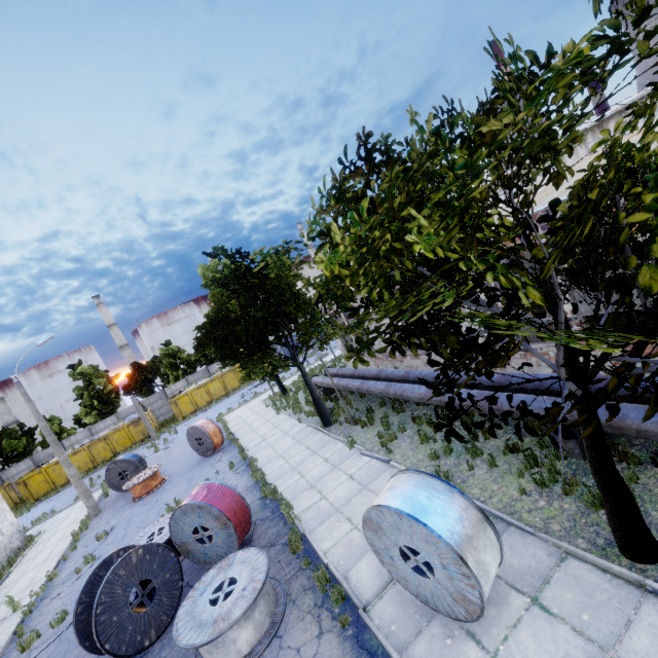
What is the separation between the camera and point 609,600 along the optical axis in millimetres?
4531

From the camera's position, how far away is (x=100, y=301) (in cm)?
6600

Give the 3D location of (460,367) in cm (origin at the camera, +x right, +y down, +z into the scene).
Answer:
(143, 42, 358)

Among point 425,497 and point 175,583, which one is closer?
point 425,497

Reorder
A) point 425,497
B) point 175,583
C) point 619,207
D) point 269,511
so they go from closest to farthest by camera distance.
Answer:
1. point 619,207
2. point 425,497
3. point 175,583
4. point 269,511

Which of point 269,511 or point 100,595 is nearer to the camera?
point 100,595

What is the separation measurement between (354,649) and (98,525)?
56.8 feet

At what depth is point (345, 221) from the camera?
3768 millimetres

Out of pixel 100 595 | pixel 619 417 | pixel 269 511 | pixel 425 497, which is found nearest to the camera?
pixel 425 497

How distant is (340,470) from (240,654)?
5435mm

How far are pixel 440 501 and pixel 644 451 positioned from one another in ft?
15.3

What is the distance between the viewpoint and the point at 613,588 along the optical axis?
4.64 metres

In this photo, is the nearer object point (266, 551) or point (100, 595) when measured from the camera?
point (100, 595)

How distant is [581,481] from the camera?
646 centimetres

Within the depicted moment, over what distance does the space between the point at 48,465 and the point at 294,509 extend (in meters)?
33.9

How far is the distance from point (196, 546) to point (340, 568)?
4.47 m

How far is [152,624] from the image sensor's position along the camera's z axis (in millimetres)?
7656

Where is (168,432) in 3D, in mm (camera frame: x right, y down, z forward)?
(-15696, 10079, 32094)

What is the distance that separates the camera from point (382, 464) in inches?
402

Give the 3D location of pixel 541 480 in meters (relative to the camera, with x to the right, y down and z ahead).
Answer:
(4.31, 3.08, 6.67)

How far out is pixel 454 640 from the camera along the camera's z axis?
4.93m

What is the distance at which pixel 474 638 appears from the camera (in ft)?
15.9

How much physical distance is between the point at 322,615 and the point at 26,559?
65.3ft
